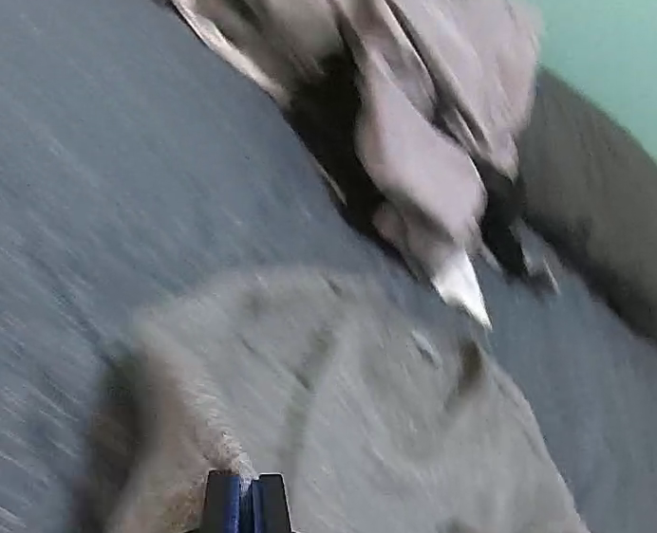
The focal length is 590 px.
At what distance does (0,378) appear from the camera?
224mm

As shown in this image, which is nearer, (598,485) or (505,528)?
(505,528)

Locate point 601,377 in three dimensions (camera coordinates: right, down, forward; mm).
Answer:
(428, 159, 830)

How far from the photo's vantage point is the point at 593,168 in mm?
963

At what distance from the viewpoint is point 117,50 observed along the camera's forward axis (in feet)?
1.482

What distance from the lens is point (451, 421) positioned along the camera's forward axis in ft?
1.430

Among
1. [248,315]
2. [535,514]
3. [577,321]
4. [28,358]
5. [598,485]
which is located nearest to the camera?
[28,358]

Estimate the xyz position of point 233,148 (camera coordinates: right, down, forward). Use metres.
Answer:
(-0.077, -0.099, 0.477)

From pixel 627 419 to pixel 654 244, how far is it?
369 millimetres

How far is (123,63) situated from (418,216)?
0.285m

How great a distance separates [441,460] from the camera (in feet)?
1.284

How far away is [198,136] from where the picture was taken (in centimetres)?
45.3

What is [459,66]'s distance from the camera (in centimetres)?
63.7

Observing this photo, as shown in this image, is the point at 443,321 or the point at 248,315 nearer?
the point at 248,315

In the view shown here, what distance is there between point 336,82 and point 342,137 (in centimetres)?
5.8

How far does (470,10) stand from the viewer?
781 mm

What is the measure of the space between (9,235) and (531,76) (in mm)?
731

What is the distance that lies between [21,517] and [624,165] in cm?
109.2

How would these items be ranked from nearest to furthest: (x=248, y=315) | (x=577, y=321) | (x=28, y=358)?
(x=28, y=358)
(x=248, y=315)
(x=577, y=321)

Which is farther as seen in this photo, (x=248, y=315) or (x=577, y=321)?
(x=577, y=321)

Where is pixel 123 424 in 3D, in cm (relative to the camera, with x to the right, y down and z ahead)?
(-9.5, 7.4, 25.6)

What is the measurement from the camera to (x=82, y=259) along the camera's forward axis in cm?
30.0

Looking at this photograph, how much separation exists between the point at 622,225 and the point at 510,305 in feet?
1.380
